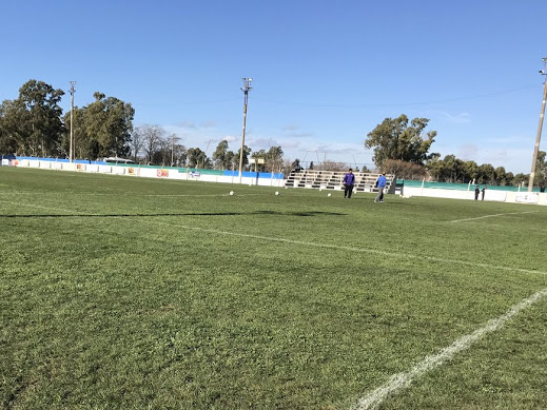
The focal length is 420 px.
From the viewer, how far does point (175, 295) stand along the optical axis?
13.7 feet

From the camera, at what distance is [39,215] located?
940 centimetres

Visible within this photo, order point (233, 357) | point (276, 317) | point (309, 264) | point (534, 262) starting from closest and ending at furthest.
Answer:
point (233, 357) < point (276, 317) < point (309, 264) < point (534, 262)

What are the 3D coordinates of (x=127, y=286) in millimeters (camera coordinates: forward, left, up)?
(4408, 1541, -854)

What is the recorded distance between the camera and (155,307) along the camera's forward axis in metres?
3.81

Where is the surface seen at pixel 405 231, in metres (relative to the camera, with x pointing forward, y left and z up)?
(10.61, -3.30, -0.66)

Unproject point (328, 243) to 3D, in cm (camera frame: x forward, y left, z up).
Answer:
(788, -102, -73)

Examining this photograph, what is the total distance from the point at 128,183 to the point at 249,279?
25.6 meters

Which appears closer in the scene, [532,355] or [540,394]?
[540,394]

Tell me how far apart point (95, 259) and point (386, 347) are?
3.93 m

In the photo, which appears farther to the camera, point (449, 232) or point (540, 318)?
point (449, 232)

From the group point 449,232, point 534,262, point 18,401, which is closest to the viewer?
point 18,401

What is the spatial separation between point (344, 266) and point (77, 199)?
36.1ft

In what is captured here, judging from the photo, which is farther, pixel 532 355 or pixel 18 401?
pixel 532 355

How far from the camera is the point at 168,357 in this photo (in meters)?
2.82

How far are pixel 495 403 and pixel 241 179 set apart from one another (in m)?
51.5

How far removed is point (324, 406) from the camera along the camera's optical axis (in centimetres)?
235

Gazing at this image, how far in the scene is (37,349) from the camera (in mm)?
2827

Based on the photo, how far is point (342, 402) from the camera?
2409 mm

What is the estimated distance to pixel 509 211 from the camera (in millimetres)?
23559

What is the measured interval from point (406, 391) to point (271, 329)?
3.93 feet

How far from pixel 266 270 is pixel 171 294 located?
61.8 inches

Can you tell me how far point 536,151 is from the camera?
38.1 meters
